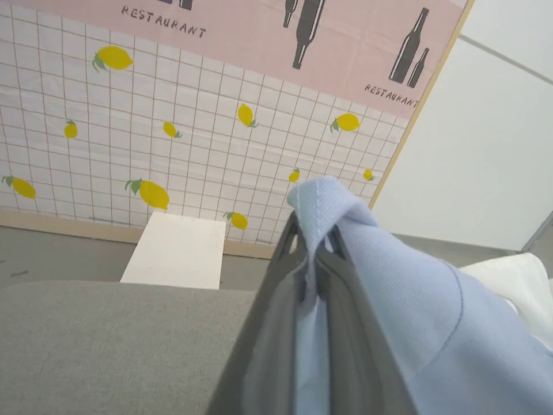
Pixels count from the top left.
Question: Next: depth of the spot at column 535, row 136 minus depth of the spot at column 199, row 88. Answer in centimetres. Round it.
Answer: The offset in depth of the spot at column 535, row 136 relative to the spot at column 199, row 88 is 35 centimetres.

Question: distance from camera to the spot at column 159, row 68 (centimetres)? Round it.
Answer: The spot at column 159, row 68 appears at a camera distance of 63 centimetres.

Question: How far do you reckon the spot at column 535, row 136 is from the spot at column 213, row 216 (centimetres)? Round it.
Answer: The spot at column 535, row 136 and the spot at column 213, row 216 sit about 124 centimetres from each other.

